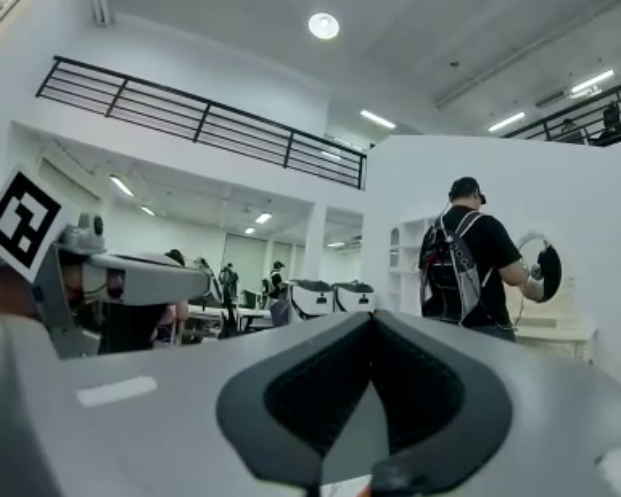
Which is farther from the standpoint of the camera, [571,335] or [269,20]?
[269,20]

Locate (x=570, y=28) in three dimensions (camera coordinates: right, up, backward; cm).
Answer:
(477.4, 405.0, -165.3)

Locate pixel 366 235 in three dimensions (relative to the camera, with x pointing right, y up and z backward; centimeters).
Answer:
(91.2, 19.9, -399.6)

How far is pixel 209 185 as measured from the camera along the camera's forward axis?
394.9 centimetres

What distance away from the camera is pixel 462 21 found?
2.785m

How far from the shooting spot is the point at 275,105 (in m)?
4.167

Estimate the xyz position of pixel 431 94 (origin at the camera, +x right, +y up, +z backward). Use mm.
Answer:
(3084, 4044, -4994)

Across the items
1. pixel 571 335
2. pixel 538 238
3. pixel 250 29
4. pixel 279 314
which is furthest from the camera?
pixel 250 29

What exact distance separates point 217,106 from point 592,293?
5.205 meters

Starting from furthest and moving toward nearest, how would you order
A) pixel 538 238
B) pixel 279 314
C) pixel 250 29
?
pixel 250 29
pixel 279 314
pixel 538 238

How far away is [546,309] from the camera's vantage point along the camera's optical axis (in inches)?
55.50

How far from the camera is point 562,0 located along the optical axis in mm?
1325

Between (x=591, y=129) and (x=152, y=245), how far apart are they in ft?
34.276

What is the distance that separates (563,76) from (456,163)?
489.8 cm

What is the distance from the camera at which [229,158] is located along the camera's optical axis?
3.639 m

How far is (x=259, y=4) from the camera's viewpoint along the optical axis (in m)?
3.429

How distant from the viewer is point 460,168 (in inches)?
90.56

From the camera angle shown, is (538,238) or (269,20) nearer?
(538,238)

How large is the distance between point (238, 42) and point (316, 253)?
14.174 feet

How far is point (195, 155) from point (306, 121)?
7.071 feet

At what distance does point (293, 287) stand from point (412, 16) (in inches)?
210.50

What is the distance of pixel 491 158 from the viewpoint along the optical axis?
76.10 inches
